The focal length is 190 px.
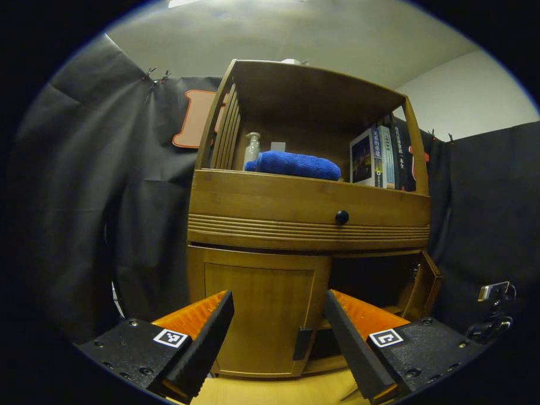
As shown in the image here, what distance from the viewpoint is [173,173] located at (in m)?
0.626

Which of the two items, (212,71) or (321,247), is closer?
(321,247)

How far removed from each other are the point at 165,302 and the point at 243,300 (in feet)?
1.648

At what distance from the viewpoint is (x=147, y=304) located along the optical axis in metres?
0.519

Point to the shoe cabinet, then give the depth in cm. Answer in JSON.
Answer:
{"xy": [310, 215], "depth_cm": 31.0}

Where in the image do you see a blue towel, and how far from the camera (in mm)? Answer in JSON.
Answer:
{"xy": [295, 165], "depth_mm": 352}

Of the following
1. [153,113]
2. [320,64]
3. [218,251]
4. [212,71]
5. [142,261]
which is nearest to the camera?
[218,251]

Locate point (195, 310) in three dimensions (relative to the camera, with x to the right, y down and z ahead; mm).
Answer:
(-53, 83, 103)

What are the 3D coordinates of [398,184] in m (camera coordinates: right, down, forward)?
(0.348, -0.057, 0.425)

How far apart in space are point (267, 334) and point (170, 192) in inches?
23.09

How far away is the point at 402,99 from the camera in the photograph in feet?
1.406

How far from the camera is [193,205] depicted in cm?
30.5

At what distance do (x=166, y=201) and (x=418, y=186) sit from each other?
777 millimetres

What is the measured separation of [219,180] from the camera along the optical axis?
31.2 centimetres

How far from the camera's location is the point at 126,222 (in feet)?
1.674

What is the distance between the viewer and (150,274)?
1.783ft

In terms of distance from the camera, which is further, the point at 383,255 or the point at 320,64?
the point at 320,64

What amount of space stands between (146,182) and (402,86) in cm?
222.1

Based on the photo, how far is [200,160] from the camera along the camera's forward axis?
0.340 metres
